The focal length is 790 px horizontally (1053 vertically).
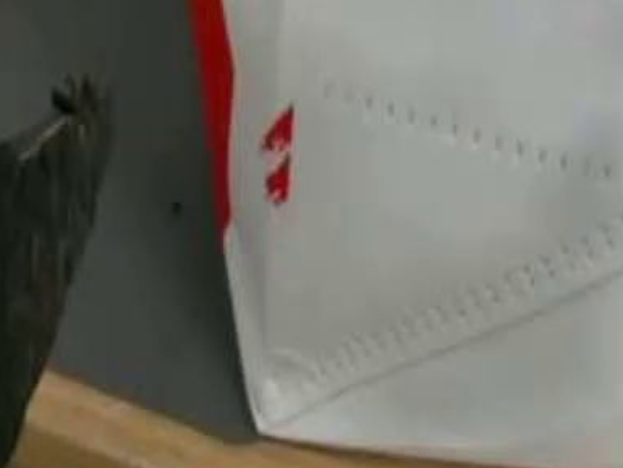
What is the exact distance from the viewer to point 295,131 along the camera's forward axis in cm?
18.8

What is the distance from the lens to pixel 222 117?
217 mm

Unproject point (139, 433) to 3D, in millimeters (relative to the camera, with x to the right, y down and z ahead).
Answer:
(-50, 44, 247)

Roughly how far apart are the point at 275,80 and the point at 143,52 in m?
0.163

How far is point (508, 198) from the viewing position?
0.594 ft

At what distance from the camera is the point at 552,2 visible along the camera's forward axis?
0.513ft

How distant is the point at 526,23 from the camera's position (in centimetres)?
16.0

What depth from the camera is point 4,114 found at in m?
0.310

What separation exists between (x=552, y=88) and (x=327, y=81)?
50 mm

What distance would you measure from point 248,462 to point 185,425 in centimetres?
2.2

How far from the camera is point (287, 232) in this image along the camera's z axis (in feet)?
0.667

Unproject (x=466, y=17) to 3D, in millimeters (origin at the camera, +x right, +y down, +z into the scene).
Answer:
(33, -35, 162)

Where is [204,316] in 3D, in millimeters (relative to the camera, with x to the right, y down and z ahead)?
(-34, 20, 268)

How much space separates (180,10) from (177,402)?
0.148 metres

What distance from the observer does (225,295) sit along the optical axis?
0.272 metres

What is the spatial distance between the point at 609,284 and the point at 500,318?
0.028 metres

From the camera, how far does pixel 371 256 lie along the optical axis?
0.658 feet
